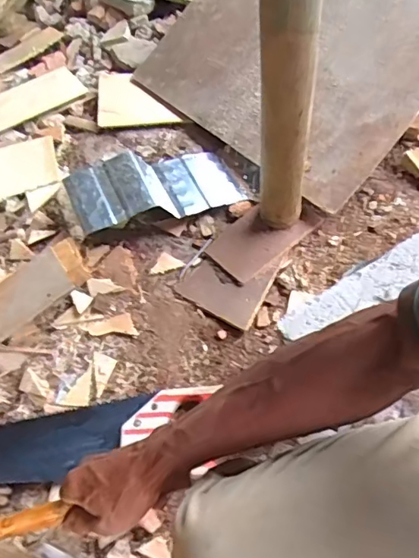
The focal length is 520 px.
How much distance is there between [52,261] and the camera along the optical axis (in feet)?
2.547

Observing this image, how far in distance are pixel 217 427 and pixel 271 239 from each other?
0.461m

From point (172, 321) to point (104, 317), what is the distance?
10.3cm

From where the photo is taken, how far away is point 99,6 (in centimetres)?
111.6

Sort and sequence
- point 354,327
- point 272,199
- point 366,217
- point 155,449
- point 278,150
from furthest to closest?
point 366,217 → point 272,199 → point 278,150 → point 155,449 → point 354,327

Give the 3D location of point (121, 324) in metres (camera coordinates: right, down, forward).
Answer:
(-0.132, 0.067, 0.784)

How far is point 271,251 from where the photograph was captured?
847 millimetres

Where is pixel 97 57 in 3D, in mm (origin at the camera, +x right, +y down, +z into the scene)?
(-242, -479, 1084)

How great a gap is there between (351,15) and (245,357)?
0.602m

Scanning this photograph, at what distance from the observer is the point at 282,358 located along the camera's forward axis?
0.430 m

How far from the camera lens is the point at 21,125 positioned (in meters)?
0.991

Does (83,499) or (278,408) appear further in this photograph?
(83,499)

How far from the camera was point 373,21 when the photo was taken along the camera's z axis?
83.2 centimetres

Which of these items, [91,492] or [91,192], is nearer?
[91,492]

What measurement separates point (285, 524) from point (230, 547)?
4.2 centimetres

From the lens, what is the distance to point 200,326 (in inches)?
31.36

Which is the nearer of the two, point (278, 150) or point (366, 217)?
point (278, 150)

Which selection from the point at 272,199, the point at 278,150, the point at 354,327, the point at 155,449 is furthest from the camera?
the point at 272,199

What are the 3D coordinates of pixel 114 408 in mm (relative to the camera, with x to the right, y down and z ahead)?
(-132, 178, 728)

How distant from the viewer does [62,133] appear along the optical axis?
0.988 meters

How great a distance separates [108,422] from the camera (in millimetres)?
718

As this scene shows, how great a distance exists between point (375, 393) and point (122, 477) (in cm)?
22.7

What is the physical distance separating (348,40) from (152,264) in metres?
0.505
